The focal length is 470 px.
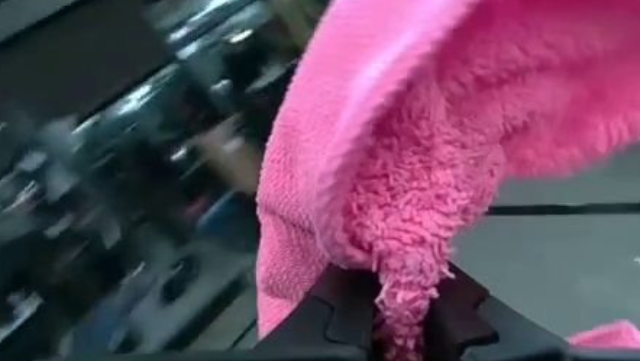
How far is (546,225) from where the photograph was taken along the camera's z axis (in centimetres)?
212.8

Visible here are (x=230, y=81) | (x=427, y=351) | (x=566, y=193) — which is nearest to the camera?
(x=427, y=351)

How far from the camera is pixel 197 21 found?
2.596 m

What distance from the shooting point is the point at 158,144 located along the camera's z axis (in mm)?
2529

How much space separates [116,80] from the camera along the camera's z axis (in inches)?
104.00

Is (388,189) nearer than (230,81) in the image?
Yes

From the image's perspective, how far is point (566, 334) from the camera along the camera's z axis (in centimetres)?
159.3

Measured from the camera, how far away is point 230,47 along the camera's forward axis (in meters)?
2.606

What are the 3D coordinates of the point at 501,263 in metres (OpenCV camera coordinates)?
(0.827, 0.375, 2.107)

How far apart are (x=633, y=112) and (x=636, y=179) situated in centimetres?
233.5

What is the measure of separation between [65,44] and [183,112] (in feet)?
2.409

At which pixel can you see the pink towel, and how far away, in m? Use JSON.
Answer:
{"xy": [403, 293], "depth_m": 0.077}

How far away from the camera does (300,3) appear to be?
2.720 metres

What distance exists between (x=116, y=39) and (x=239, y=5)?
0.699 meters

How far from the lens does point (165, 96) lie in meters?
2.530

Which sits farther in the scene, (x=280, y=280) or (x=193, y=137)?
(x=193, y=137)

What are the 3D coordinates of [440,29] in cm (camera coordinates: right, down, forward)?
(2.2, -2.8, 8.5)

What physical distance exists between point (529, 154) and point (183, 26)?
2730 millimetres
